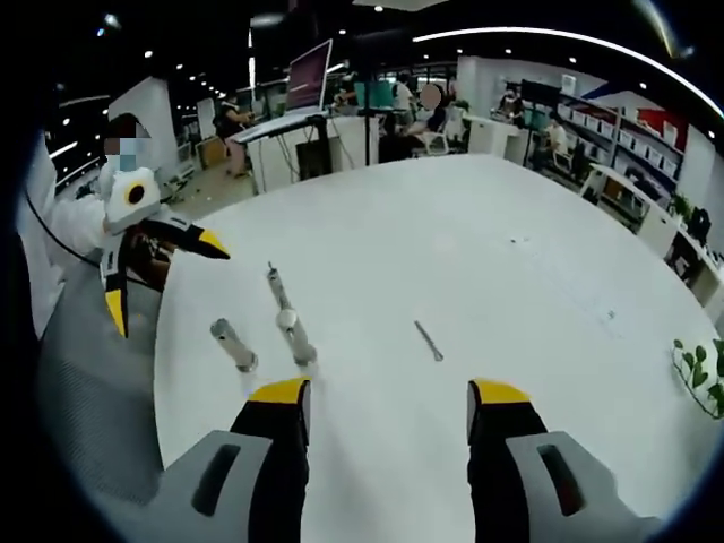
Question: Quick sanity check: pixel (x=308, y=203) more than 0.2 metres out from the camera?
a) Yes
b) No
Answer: a

